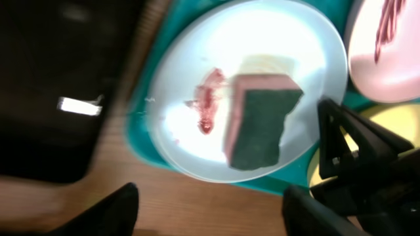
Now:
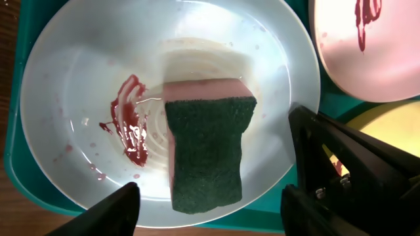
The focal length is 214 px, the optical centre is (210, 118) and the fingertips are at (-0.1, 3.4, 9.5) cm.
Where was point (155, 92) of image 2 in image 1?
[231, 81]
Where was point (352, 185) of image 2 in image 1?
[360, 155]
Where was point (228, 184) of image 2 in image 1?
[272, 151]
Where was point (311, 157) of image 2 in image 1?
[331, 136]
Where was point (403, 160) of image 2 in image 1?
[395, 141]
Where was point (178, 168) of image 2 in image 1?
[240, 136]
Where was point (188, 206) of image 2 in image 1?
[242, 164]
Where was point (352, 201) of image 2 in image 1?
[359, 165]
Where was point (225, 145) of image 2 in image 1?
[276, 123]
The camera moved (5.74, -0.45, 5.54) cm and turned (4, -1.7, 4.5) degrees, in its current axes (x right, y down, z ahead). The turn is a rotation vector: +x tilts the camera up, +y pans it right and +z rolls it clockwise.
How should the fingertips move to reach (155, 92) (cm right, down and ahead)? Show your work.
In image 1: (231, 81)
Lens distortion: small
With the camera's turn undone = (231, 81) rotated by (-4, 1.7, -4.5) degrees = (235, 94)
Shift in x = 235 - 155 = 80 px
Pixels from centre = 235 - 210 = 25 px
Depth = (focal length * move right - pixels from centre * move ahead) / shift = (214 * 5.74 - 25 * 5.54) / 80 = (1228.36 - 138.5) / 80 = 1089.86 / 80 = 13.6 cm
Right of the camera = (x - centre x) * depth / focal length = (155 - 210) * 13.6 / 214 = -3.5 cm
Down from the camera = (y - centre y) * depth / focal length = (92 - 118) * 13.6 / 214 = -1.7 cm
Offset = (right, down, depth) - fingertips = (-3.5, -1.7, 13.6) - (-0.1, 3.4, 9.5) = (-3.4, -5.1, 4.1) cm
Is that point where the fingertips would close? no
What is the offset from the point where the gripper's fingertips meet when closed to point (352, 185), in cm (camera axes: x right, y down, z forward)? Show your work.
In image 1: (360, 155)
Lens distortion: small
With the camera's turn undone = (360, 155) rotated by (-4, 1.7, -4.5) degrees = (375, 159)
Shift in y = 159 - 185 = -26 px
Pixels from centre = 159 - 118 = 41 px
Depth = (focal length * move down - pixels from centre * move ahead) / shift = (214 * (-0.45) - 41 * 5.54) / (-26) = (-96.3 - 227.14) / (-26) = -323.44 / (-26) = 12.4 cm
Right of the camera = (x - centre x) * depth / focal length = (352 - 210) * 12.4 / 214 = 8.2 cm
Down from the camera = (y - centre y) * depth / focal length = (185 - 118) * 12.4 / 214 = 3.9 cm
Offset = (right, down, depth) - fingertips = (8.2, 3.9, 12.4) - (-0.1, 3.4, 9.5) = (8.3, 0.5, 2.9) cm
Is that point where the fingertips would close? no
